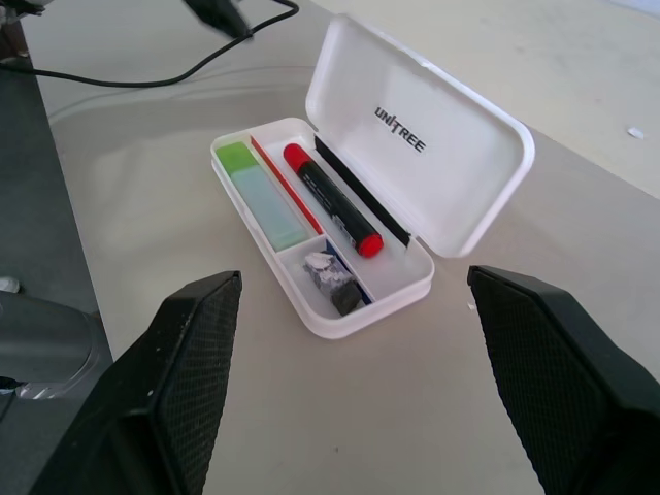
Operator: Would you say the lime-green marker at (x=259, y=188) lies more than 20 centimetres from where the camera is?
Robot: Yes.
Operator: is the camera less than 53 centimetres away from the red marker at (x=332, y=199)
Robot: Yes.
Operator: From where the camera is, is the point at (x=68, y=141) the more distant one compared to the point at (x=203, y=459)?
Robot: Yes.
Operator: From the camera, how far is the point at (x=77, y=127)? In cm, please. Roughly is fine. Digits only.
Robot: 37
